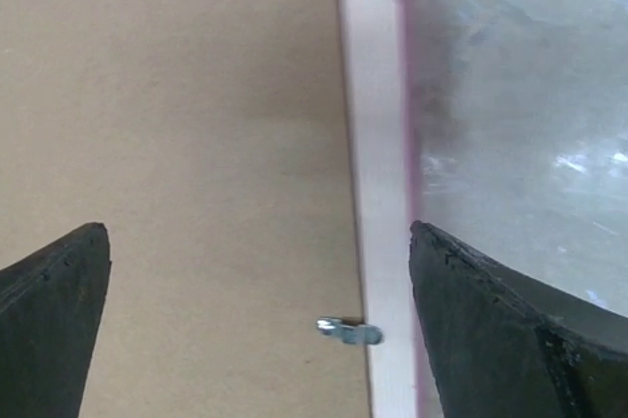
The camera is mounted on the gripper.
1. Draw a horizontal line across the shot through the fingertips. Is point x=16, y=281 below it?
Yes.
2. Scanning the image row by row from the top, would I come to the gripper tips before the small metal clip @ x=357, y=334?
Yes.
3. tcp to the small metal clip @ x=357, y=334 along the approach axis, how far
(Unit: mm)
That'd be 13 millimeters.
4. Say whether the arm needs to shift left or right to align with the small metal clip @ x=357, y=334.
From what I can see, right.
